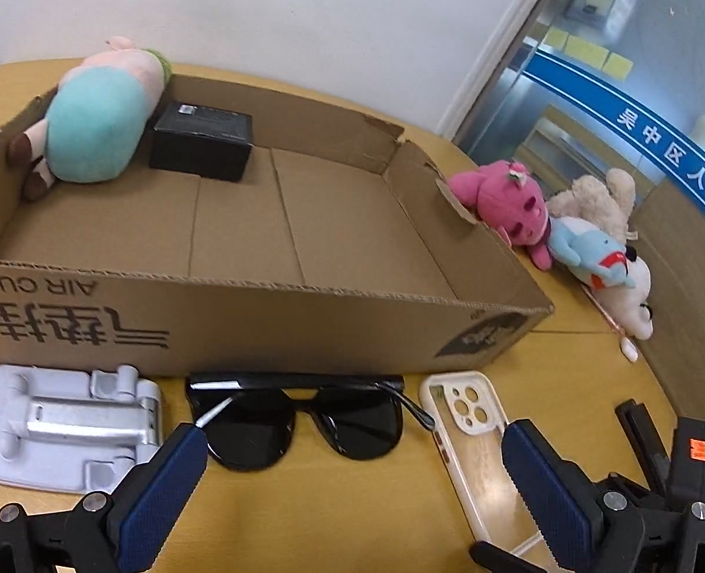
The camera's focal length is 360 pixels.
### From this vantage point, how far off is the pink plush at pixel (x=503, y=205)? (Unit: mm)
541 mm

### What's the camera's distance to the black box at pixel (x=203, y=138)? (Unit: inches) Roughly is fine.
12 in

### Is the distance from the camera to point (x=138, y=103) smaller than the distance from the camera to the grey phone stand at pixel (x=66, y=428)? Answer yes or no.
No

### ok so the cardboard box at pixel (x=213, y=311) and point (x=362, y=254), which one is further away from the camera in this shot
Point (x=362, y=254)

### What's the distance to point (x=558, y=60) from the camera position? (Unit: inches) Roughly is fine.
31 in

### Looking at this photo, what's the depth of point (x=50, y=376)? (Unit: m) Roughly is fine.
0.13 m

